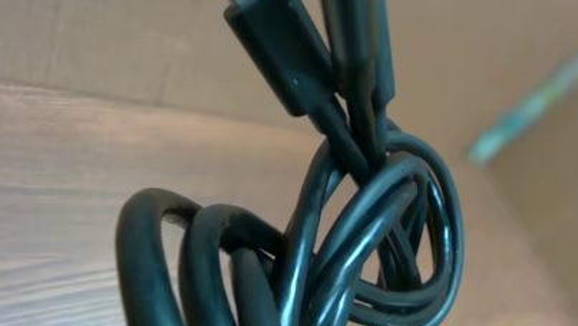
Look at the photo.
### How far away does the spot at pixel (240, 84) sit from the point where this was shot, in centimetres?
71.0 centimetres

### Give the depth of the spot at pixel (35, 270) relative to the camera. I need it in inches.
18.4 inches

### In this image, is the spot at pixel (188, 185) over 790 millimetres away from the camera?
no

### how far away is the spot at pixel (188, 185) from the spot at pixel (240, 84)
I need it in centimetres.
18.0 centimetres

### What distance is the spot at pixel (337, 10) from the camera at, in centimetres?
9.0 centimetres

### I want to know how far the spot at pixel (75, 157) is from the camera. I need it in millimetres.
575 millimetres

